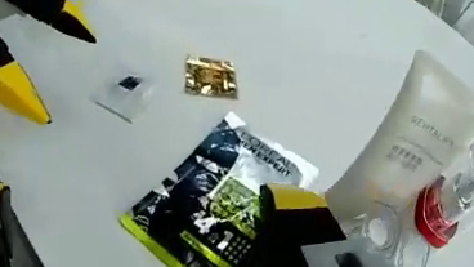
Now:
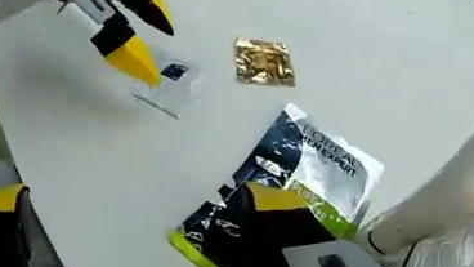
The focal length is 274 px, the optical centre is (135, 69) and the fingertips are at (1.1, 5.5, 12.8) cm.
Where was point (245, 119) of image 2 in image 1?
[189, 124]
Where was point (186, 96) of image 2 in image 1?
[139, 104]
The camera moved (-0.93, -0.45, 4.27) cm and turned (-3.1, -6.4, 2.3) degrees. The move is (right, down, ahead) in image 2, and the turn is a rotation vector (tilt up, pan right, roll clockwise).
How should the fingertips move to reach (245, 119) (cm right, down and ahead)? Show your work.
Same point in image 1: (189, 124)
Lens distortion: too large to triangulate
Estimated depth ≈ 22.5 cm
Right of the camera ≈ 9.7 cm
Down from the camera ≈ 4.4 cm
From the fingertips = (right, down, depth) − fingertips = (9.7, 4.4, 22.5) − (1.1, 5.5, 12.8) = (8.6, -1.1, 9.7) cm
Between the fingers? no
